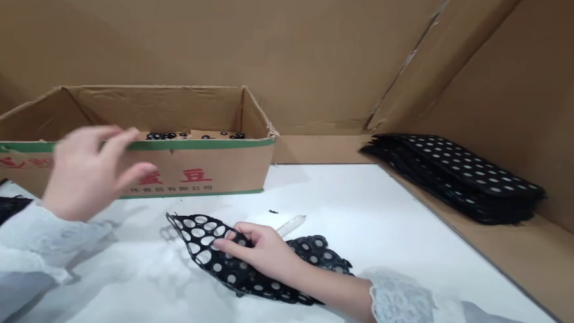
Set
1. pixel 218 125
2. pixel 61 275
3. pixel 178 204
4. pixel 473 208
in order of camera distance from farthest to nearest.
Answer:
pixel 218 125, pixel 473 208, pixel 178 204, pixel 61 275

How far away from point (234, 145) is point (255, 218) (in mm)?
170

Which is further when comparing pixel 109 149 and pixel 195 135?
pixel 195 135

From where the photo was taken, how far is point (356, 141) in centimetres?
66.2

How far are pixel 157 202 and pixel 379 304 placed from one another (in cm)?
35.1

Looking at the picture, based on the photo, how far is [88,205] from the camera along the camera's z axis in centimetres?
15.7

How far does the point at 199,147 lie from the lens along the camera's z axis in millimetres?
252

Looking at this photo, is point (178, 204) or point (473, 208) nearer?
point (178, 204)

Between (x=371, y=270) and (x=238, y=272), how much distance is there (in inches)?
6.65

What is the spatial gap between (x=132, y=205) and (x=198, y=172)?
161 mm

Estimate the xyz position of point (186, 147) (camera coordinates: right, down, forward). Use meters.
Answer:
(-0.132, -0.026, 0.246)

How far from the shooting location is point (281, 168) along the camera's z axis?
1.576ft

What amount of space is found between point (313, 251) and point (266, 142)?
21.6 cm

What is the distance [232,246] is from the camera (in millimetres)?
221

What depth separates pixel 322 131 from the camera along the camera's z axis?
65.5 cm

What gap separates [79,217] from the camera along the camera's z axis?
6.04 inches

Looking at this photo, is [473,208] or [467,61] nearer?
[473,208]

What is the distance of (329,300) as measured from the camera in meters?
0.218

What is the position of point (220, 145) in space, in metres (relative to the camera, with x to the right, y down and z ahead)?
(-0.090, -0.030, 0.261)

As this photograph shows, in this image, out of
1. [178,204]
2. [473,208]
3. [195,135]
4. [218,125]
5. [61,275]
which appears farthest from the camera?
[218,125]

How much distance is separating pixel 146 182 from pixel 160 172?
40mm

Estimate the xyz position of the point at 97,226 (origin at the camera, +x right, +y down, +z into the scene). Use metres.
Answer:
(-0.195, 0.090, 0.164)

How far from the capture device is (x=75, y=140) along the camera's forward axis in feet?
0.541
